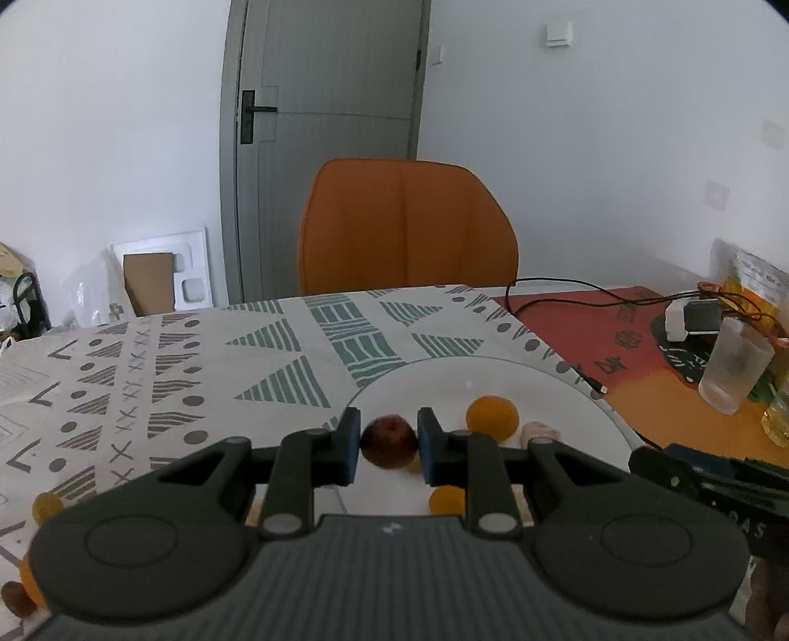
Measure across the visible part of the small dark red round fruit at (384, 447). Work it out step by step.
Actual size ≈ 1.9 cm
Edges: (370, 462), (408, 424)
Apparent size = sqrt((408 - 370)^2 + (462 - 424)^2) = 54 px
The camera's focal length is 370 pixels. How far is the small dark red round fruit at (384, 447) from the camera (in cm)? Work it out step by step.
Distance from the camera = focal length * actual size / apparent size = 370 * 1.9 / 54 = 13.0 cm
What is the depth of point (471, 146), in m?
1.24
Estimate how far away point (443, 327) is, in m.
0.42
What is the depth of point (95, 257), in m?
1.14
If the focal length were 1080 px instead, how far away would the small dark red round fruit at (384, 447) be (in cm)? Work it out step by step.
Distance from the camera = focal length * actual size / apparent size = 1080 * 1.9 / 54 = 38.0 cm
